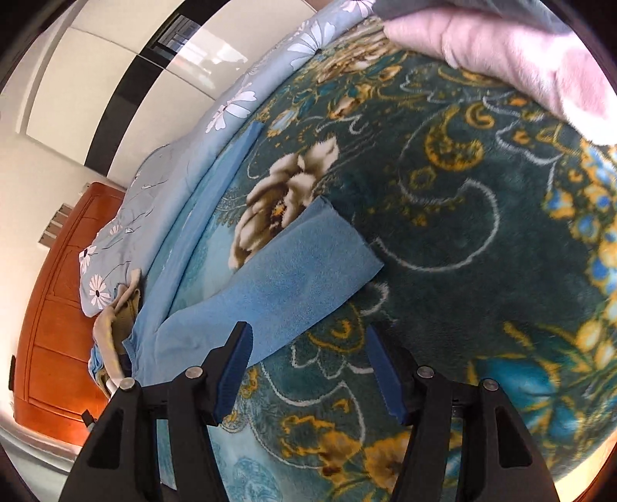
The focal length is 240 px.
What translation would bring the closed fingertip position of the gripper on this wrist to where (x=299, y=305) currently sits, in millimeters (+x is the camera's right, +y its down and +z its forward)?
(-7, -10, 29)

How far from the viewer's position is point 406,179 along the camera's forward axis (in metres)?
0.135

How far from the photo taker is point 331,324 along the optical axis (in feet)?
0.463

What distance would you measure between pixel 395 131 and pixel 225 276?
0.224 metres

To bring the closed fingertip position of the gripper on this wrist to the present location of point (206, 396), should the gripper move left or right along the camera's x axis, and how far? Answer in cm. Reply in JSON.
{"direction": "left", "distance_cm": 3.6}

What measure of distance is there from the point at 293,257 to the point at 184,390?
115 millimetres

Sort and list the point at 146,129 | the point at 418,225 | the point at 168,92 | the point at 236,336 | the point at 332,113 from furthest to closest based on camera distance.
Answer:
the point at 146,129 > the point at 168,92 > the point at 332,113 > the point at 418,225 > the point at 236,336

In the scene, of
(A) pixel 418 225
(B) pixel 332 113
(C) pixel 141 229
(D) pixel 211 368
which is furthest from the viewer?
(C) pixel 141 229

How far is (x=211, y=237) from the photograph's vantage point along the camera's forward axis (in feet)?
1.120

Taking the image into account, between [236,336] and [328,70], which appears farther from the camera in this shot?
[328,70]

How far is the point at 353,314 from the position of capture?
13.3 cm

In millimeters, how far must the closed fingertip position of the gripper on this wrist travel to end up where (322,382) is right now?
36

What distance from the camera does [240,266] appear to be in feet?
0.781

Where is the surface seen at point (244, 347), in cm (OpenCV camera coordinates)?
(-2.9, 3.7, 10.1)

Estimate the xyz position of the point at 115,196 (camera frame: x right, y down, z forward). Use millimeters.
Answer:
(-1454, -521, 1296)

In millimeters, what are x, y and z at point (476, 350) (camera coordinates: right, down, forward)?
(76, 38, 81)

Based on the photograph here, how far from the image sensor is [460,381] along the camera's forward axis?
8.2 cm

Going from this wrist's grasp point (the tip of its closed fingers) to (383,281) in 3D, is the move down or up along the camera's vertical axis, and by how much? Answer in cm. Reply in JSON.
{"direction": "up", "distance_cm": 2.8}

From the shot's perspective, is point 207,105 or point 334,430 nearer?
point 334,430

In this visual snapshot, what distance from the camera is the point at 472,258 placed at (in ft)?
0.314

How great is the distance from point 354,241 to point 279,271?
5.9cm

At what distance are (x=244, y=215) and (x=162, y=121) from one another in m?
1.787

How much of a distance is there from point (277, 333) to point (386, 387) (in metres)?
0.103

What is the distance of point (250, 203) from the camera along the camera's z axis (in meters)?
0.279

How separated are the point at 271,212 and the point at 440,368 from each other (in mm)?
200

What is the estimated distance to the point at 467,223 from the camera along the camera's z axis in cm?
10.1

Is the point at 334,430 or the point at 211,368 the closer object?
the point at 211,368
